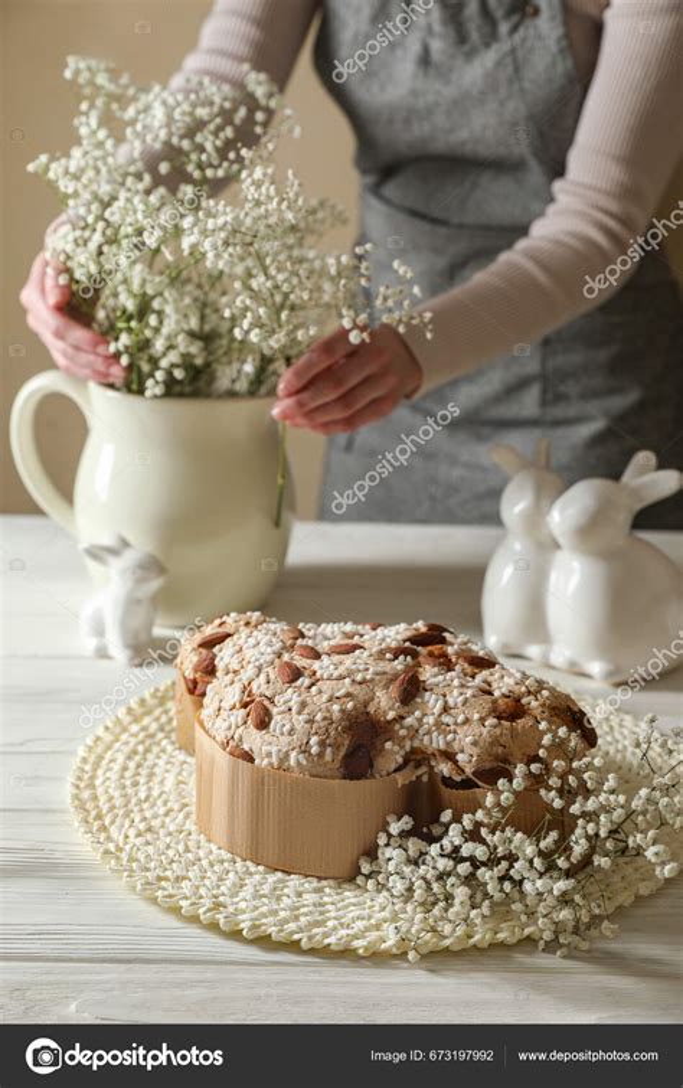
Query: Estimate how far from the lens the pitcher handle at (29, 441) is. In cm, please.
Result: I'd say 159.5 cm.
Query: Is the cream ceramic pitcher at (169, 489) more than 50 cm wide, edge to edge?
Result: nope
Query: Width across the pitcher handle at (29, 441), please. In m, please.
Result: Looks like 0.063 m.
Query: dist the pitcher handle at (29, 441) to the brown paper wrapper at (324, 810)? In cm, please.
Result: The distance is about 51.5 cm.
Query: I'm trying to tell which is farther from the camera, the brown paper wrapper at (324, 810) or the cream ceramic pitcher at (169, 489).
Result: The cream ceramic pitcher is the farther one.
